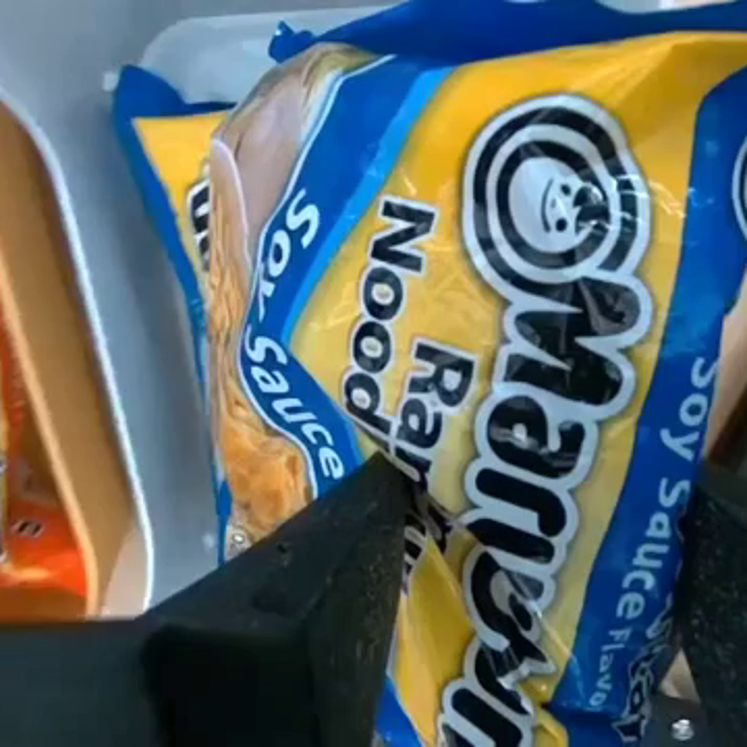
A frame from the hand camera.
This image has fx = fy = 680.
Input: In the gripper's frame of reference, is the top blue-and-yellow packet seen at column 501, row 270 up or down from the jaws' axis, and how much? Report lengths in mm.
Output: up: 38
Input: The gripper needs to line up with the top blue-and-yellow packet seen at column 501, row 270; what side-to-side move does that take? Report lengths in mm.
Output: left: 5
